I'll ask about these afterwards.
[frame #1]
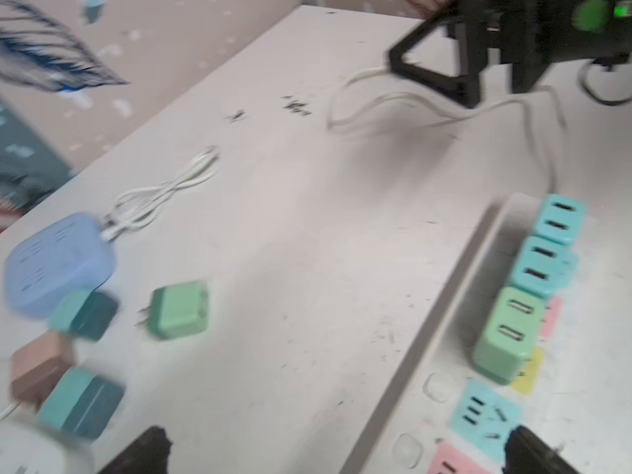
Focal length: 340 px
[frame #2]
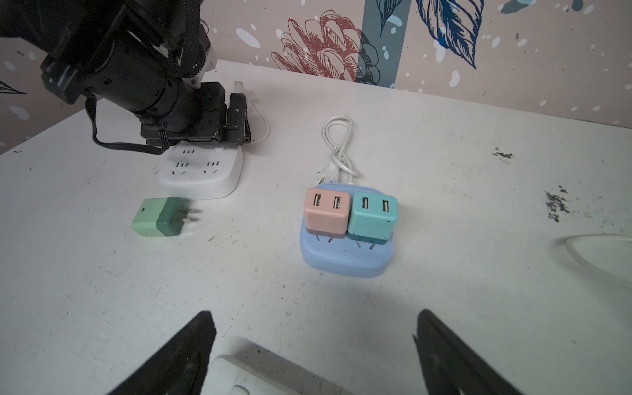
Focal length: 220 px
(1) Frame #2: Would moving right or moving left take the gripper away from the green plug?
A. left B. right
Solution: B
